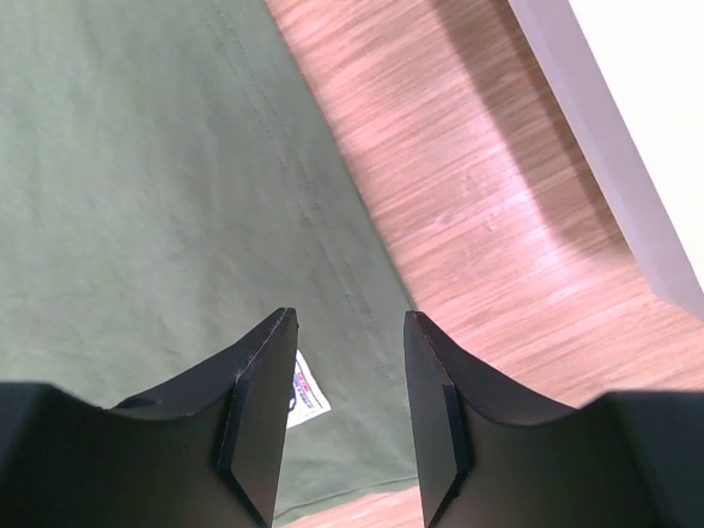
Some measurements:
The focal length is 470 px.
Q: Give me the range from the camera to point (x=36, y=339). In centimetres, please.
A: 22.2
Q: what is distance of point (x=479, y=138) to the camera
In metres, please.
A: 0.182
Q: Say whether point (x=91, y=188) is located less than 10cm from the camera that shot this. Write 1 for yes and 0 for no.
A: 0
